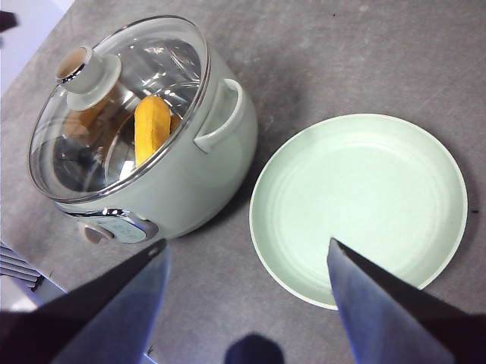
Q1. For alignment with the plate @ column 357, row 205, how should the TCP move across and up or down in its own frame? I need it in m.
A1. Right by 0.11 meters; down by 0.07 meters

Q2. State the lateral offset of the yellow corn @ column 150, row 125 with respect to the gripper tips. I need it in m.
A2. Left by 0.12 meters

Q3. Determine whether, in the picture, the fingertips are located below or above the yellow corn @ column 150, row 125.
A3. Below

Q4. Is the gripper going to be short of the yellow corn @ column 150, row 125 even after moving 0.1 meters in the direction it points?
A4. Yep

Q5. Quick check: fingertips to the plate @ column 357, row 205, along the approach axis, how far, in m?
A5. Approx. 0.19 meters

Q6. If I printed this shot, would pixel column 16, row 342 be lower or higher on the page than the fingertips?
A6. Lower

